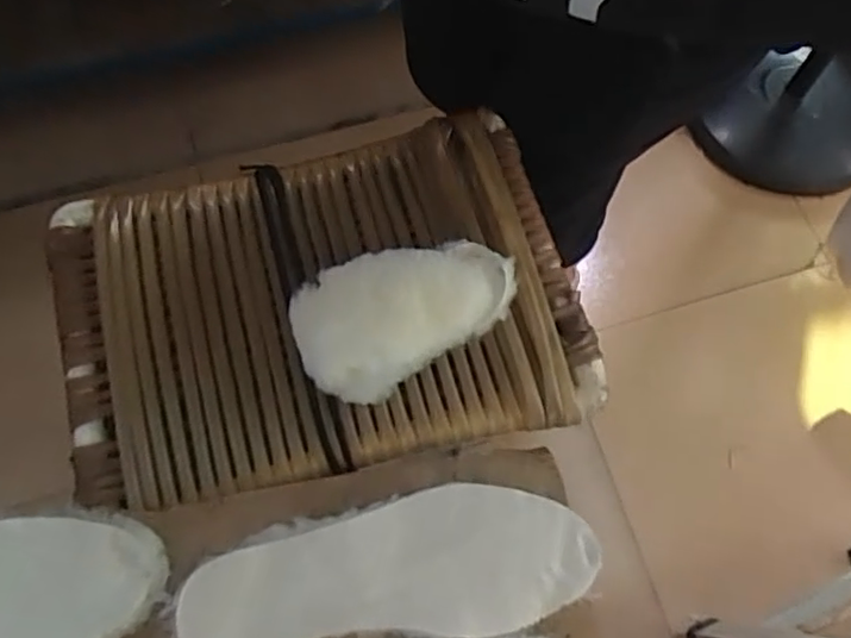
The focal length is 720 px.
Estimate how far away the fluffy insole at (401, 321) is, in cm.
54.5
